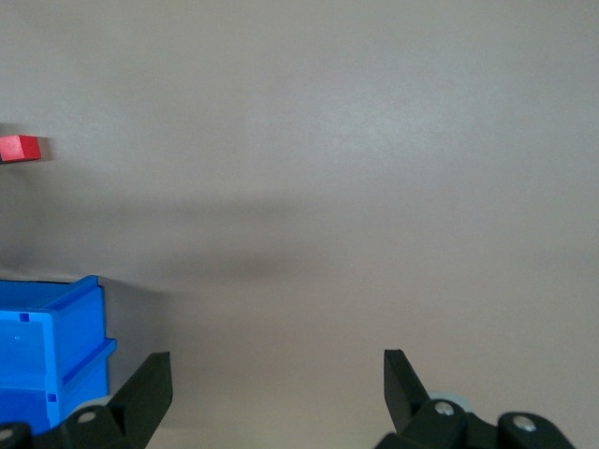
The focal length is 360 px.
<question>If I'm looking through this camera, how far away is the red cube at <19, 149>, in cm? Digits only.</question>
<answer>54.4</answer>
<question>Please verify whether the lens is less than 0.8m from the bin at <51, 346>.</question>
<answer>Yes</answer>
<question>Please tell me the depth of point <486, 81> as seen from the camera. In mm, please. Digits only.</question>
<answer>528</answer>
